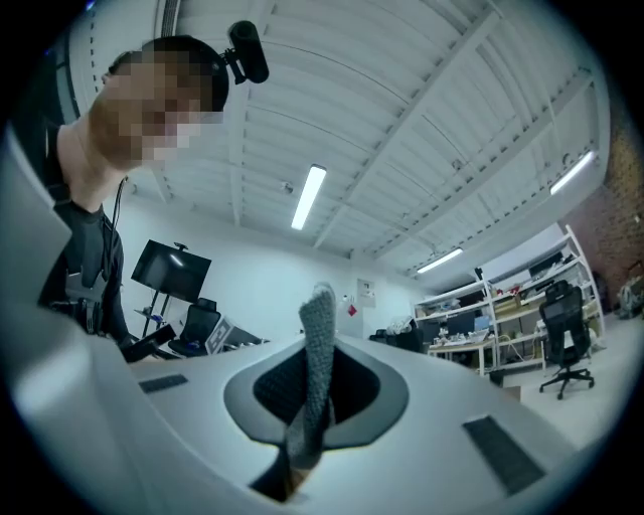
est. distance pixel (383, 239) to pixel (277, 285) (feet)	8.1
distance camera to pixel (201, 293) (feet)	7.2
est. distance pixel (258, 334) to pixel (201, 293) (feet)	4.0
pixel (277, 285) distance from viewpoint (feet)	9.1
